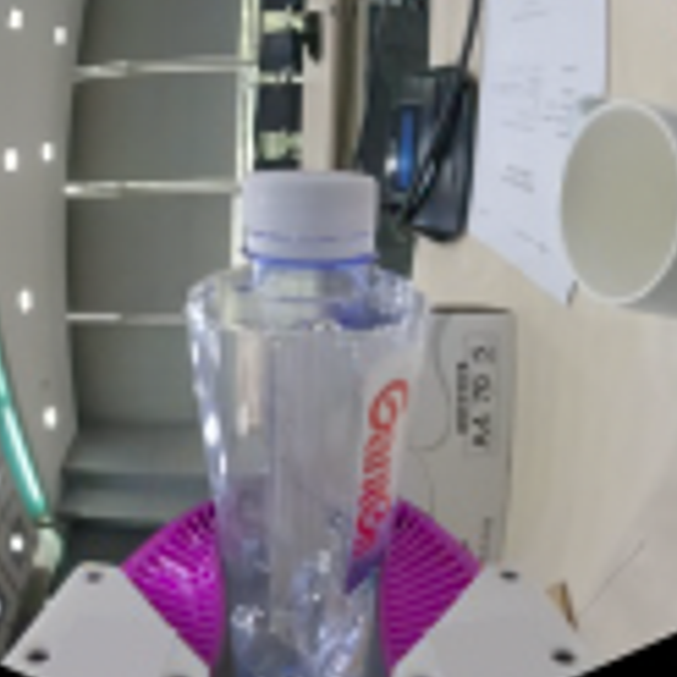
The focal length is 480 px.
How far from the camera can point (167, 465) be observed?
4.505 metres

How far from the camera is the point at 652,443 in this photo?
0.245 metres

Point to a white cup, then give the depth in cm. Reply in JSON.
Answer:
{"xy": [668, 206], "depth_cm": 18.6}

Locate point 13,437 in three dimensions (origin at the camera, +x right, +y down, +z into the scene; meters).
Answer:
(-2.758, 0.899, 3.377)

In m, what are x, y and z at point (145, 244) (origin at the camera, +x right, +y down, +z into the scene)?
(-2.001, -0.964, 4.664)

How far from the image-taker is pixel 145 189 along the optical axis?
4521mm

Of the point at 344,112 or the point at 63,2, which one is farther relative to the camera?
the point at 63,2

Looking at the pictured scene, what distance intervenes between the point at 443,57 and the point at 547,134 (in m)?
0.276

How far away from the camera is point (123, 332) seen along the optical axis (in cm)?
483.9

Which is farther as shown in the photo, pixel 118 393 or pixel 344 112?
pixel 118 393

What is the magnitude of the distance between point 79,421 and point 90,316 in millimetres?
1287

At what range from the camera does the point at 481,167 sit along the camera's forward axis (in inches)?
18.51

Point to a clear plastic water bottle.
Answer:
[310, 443]

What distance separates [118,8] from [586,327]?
567.9 centimetres

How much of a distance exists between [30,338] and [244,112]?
3.084 m

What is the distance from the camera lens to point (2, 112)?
2721 millimetres

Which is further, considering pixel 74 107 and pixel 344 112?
pixel 74 107

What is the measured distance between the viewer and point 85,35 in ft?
12.891

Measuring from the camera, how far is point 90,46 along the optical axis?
13.080 feet
